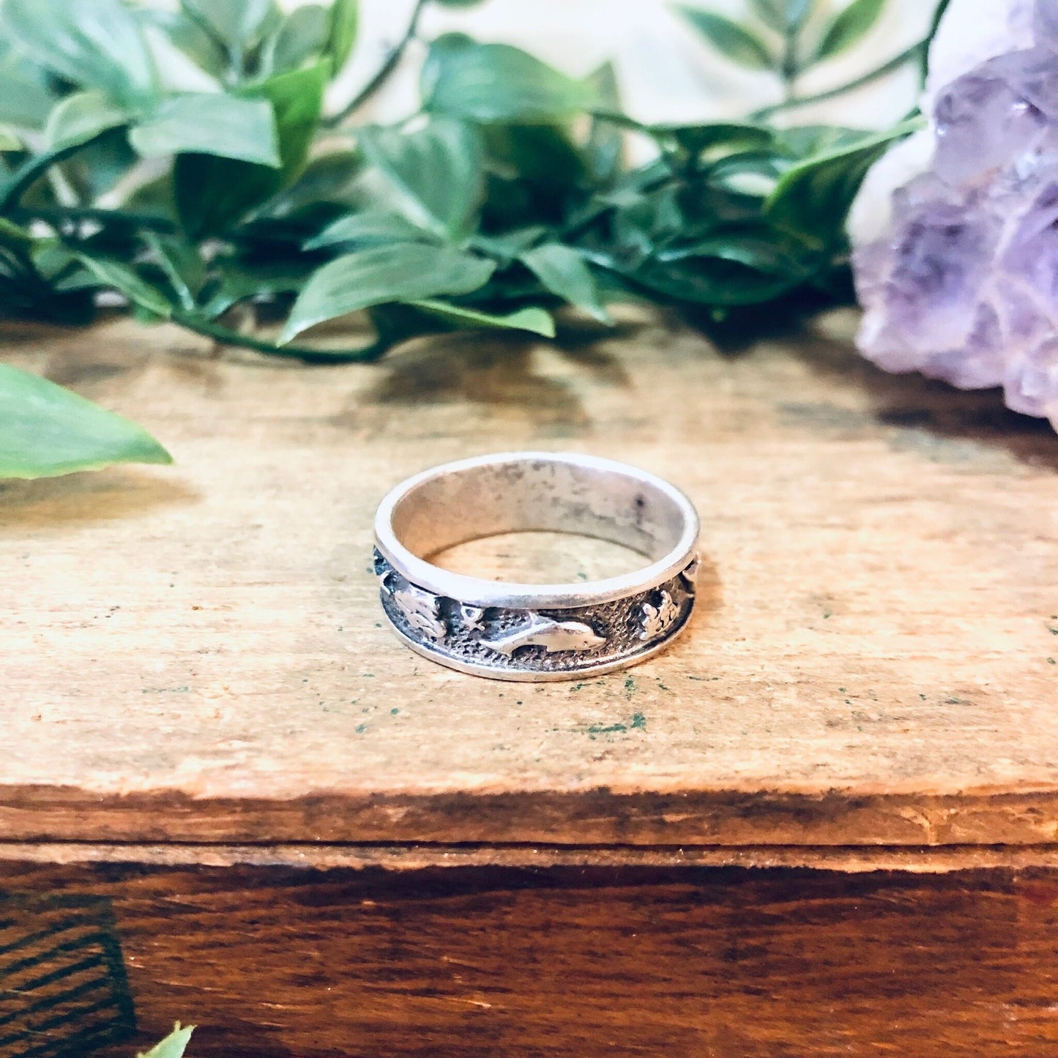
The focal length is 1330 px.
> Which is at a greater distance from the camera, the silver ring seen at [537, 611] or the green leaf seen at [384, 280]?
The green leaf
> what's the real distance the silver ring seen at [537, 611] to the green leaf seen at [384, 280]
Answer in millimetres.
About 38 mm
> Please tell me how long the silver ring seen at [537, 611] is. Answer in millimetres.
About 22 mm
